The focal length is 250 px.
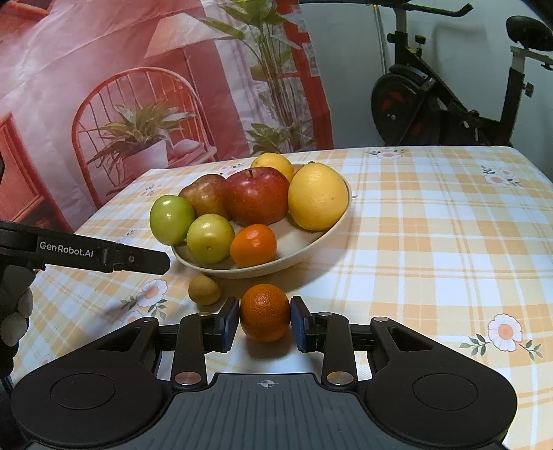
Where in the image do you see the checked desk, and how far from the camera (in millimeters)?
(432,242), 192 millimeters

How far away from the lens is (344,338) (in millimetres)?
78

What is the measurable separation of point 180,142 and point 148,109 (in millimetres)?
148

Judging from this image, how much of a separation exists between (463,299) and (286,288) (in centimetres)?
14.1

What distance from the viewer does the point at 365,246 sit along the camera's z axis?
216 millimetres

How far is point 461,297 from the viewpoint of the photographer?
144 mm

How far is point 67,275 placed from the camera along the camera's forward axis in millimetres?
342

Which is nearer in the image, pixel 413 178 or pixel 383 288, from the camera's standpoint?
pixel 383 288

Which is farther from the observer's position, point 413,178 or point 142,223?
point 142,223

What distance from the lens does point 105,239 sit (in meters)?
0.396

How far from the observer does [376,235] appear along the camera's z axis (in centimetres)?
22.2

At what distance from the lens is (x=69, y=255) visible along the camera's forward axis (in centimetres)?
11.8

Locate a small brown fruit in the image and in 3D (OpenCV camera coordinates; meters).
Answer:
(204, 290), at (-0.048, 0.038, 0.200)

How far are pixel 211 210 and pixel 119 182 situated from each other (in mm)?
578

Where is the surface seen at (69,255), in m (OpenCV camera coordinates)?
(-0.111, 0.007, 0.117)

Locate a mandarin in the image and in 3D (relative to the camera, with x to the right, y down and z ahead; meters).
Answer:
[265,313], at (0.001, 0.038, 0.134)

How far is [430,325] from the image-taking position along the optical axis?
0.455 ft

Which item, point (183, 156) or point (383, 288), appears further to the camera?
point (183, 156)

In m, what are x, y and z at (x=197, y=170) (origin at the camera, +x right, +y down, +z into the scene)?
(-0.142, -0.153, 0.524)

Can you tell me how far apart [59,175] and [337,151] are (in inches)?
28.92

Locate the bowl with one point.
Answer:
(311, 239)
